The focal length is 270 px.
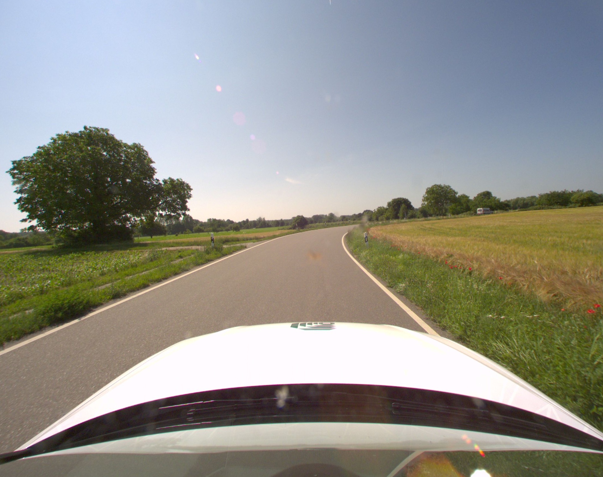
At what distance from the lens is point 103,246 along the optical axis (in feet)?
95.5

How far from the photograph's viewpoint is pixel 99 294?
18.7 ft

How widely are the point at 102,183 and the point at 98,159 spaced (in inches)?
131

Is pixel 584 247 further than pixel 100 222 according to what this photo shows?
No

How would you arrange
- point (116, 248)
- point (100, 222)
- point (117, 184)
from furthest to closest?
1. point (100, 222)
2. point (117, 184)
3. point (116, 248)

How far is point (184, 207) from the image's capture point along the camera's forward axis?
36.6 m

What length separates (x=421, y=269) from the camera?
674cm

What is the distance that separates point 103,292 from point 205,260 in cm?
477

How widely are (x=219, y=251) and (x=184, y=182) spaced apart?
2861 centimetres

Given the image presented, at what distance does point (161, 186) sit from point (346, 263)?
3463 cm

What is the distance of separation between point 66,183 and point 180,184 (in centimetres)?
1155

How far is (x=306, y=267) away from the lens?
916cm

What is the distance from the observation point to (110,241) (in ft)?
111

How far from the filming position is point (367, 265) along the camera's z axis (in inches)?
358

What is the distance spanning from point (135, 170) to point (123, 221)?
6480mm

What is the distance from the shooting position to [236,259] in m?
11.5

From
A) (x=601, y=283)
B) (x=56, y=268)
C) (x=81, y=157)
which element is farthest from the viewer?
(x=81, y=157)

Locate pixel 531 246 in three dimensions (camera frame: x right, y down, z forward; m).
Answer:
(10.07, 0.33, 11.50)

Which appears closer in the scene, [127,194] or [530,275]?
[530,275]

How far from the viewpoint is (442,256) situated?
27.1 ft

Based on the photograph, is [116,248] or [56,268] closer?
[56,268]

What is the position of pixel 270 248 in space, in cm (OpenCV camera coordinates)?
(-178, 54, 1619)

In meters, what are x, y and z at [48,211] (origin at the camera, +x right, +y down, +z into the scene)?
(-27.00, -2.91, 29.55)
